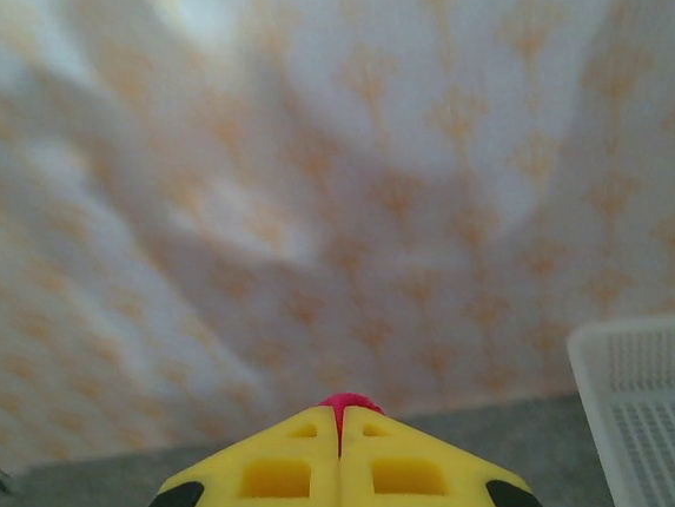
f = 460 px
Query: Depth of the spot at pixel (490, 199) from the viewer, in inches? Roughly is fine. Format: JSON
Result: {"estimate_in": 19}
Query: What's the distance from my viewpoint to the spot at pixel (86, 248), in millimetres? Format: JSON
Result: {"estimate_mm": 529}
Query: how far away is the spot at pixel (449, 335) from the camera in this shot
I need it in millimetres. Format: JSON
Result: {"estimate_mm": 583}
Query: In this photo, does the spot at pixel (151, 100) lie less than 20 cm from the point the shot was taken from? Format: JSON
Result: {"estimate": false}
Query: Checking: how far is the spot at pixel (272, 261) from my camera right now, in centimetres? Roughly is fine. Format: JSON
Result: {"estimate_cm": 53}
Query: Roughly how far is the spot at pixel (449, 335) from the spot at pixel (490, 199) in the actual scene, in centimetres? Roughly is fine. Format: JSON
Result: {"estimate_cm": 19}
